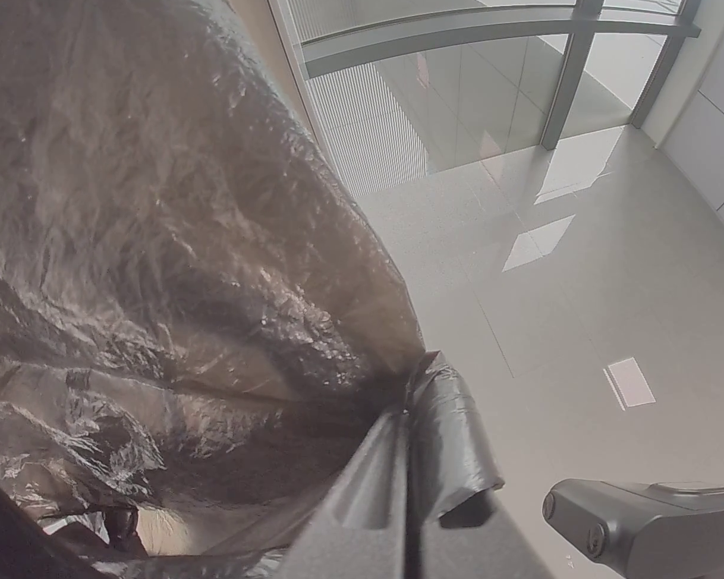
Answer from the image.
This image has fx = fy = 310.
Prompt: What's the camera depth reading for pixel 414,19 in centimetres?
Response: About 85.4 cm

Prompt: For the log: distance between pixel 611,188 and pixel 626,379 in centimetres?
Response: About 108.1 cm

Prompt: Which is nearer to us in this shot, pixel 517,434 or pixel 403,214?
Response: Pixel 517,434

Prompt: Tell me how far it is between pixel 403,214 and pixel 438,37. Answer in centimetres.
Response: About 87.4 cm

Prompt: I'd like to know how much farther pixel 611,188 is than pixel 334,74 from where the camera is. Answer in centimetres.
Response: About 36.9 cm

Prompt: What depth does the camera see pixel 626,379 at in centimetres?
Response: About 100.1 cm

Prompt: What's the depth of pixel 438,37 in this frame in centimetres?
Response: About 81.5 cm

